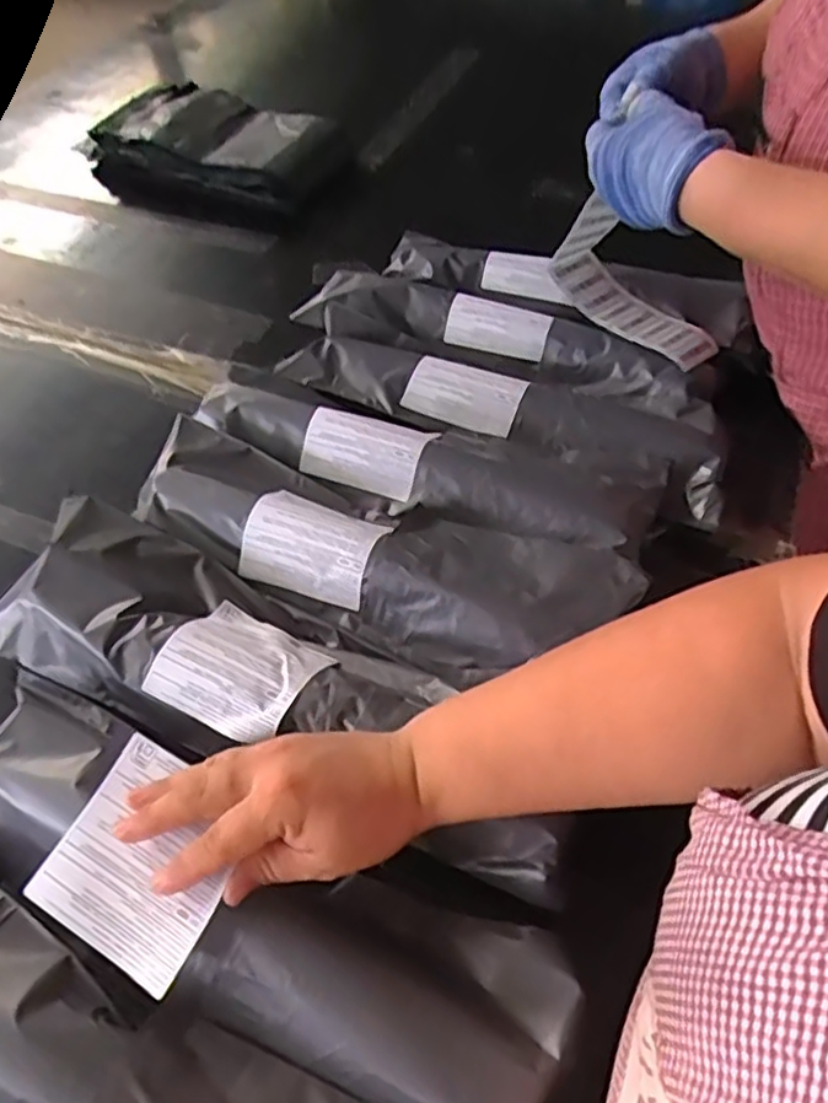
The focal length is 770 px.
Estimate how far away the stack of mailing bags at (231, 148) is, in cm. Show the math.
Edges: (91, 129), (333, 176)
Physical size ≈ 32.8 cm
Size in pixels = sqrt((333 - 91)^2 + (176 - 129)^2) = 247 px
Depth = focal length * physical size / size in pixels = 770 * 32.8 / 247 = 102.3 cm
